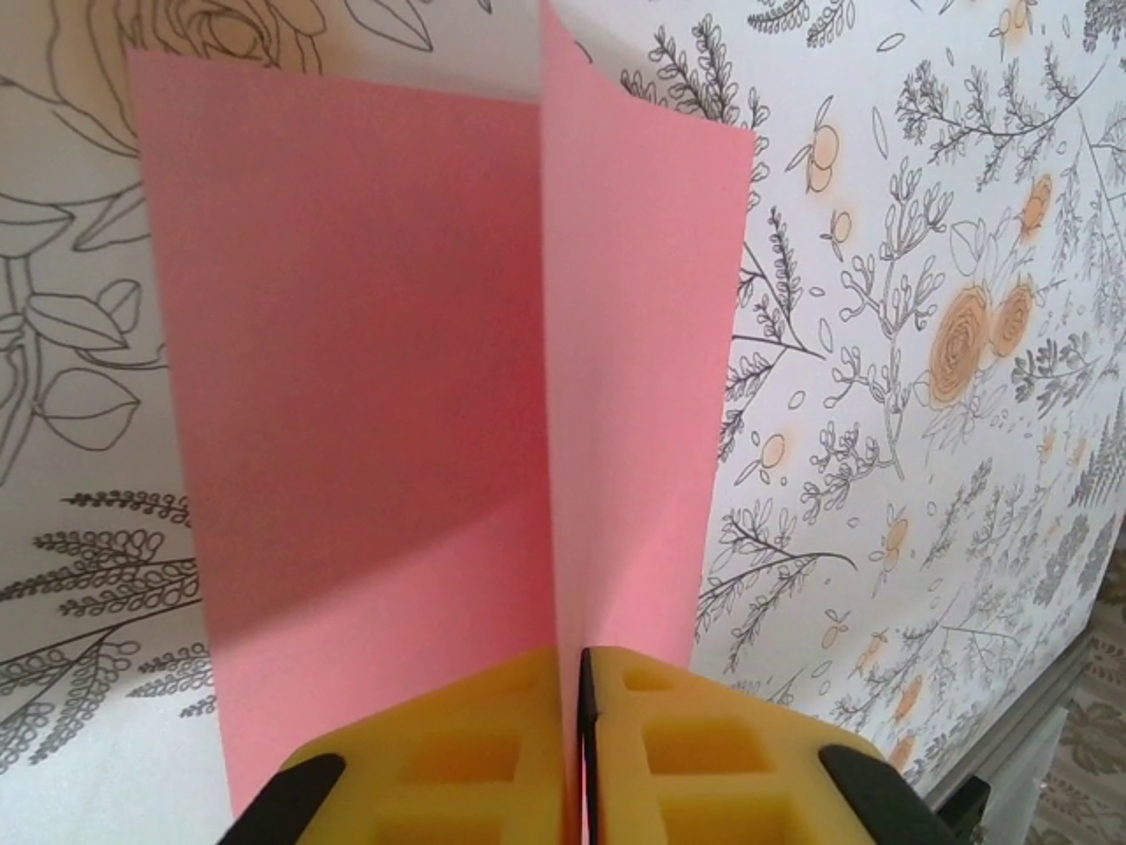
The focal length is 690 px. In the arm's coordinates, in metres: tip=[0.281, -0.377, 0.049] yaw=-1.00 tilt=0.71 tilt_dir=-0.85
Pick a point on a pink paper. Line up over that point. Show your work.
Pink paper: at (345, 227)
Going straight down, the gripper lands at: (462, 579)
Offset right in the image ≈ -0.012 m
Offset up in the image ≈ 0.059 m
Image right, in the arm's axes = (cos(yaw), sin(yaw)) = (cos(-1.00), sin(-1.00)) = (0.540, -0.841)
Image up, in the arm's axes = (-sin(yaw), cos(yaw)) = (0.841, 0.540)
Move = offset right · image right + offset up · image up = -0.012 · (0.540, -0.841) + 0.059 · (0.841, 0.540) = (0.043, 0.042) m
Target = tip + move = (0.281, -0.377) + (0.043, 0.042) = (0.324, -0.335) m
Length of the move = √(0.043² + 0.042²) = 0.060 m
Lined up to begin with (within 0.02 m)? 0.060 ≥ 0.02, so no
